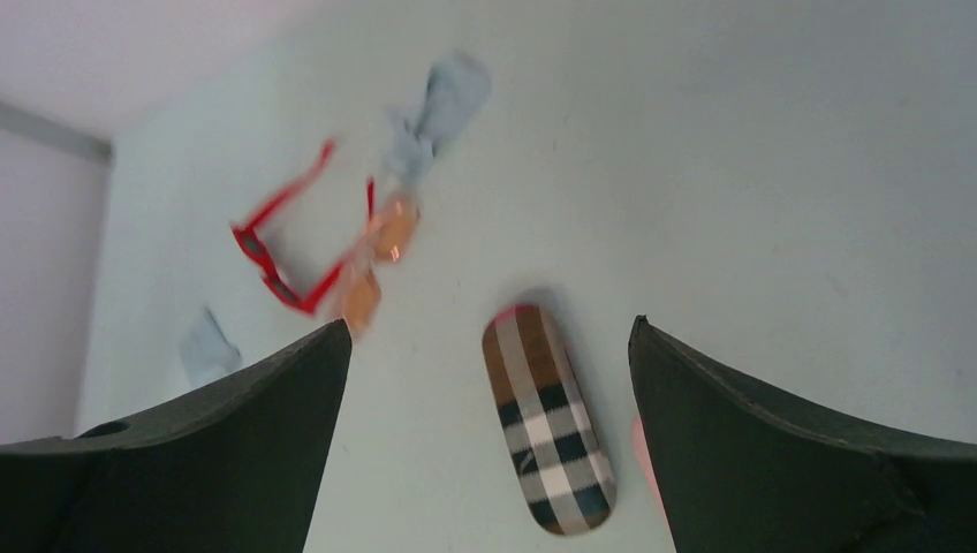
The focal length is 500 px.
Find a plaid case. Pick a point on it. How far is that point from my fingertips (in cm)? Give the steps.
Where the fingertips would meet: pixel (487, 333), depth ≈ 14.9 cm
Plaid case: pixel (561, 463), depth ≈ 31.8 cm
Ahead = object depth − fingertip depth = 31.8 − 14.9 = 16.9 cm
Right of the fingertips ≈ 4.6 cm
Down from the fingertips ≈ 10.3 cm
Total distance = √(ahead² + right² + down²) = √(16.9² + 4.6² + 10.3²) = 20.3 cm
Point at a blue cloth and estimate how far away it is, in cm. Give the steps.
Pixel: (459, 83)
Edge pixels: (387, 168), (478, 61)
Size in pixels = √((478 − 387)² + (168 − 61)²) = 140 px
Real size ≈ 13.6 cm
Depth = focal length × real size / size in pixels = 500 × 13.6 / 140 = 48.6 cm
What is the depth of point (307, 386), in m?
0.114
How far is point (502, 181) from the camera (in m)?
0.433
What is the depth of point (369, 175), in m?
0.512
